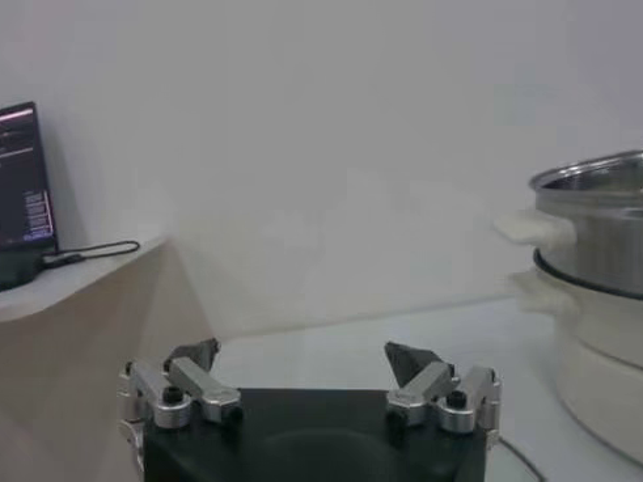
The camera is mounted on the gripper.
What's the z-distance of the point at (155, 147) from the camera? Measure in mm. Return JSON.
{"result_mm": 703}
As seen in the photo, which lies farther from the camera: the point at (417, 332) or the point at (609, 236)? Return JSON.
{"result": "point at (417, 332)"}
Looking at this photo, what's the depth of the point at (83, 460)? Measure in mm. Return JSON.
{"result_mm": 828}
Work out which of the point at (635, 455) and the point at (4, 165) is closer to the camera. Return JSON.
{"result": "point at (635, 455)"}
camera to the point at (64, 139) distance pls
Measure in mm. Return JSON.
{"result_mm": 711}
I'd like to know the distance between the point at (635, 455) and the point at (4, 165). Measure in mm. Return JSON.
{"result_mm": 909}
